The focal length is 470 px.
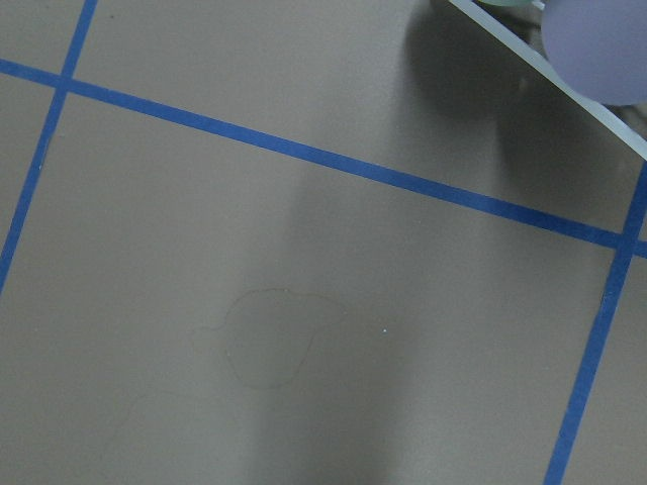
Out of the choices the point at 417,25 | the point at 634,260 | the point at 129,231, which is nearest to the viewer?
the point at 634,260

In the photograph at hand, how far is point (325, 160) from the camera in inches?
12.43

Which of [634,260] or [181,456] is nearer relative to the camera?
[634,260]

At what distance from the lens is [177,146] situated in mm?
330

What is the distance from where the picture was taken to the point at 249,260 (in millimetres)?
320

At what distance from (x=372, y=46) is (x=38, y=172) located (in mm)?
258

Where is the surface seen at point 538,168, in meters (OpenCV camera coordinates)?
(0.137, -0.046, 0.297)

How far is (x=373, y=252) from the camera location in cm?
30.9

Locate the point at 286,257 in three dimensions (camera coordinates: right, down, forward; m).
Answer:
(-0.025, 0.011, 0.316)

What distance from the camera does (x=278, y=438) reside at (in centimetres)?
31.2

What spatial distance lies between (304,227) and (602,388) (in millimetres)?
212

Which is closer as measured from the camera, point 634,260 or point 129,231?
point 634,260

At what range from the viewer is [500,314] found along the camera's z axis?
296 mm

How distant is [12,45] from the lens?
1.153ft

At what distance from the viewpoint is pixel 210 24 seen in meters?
0.33

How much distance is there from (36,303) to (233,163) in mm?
178

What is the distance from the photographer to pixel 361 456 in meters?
0.30

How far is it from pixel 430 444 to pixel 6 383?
0.30 metres

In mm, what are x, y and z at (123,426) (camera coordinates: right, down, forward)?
(-140, 131, 327)

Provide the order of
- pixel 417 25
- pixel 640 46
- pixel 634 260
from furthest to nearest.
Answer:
pixel 417 25, pixel 634 260, pixel 640 46

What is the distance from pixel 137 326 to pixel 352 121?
8.13 inches

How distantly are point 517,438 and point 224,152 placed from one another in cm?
26.8
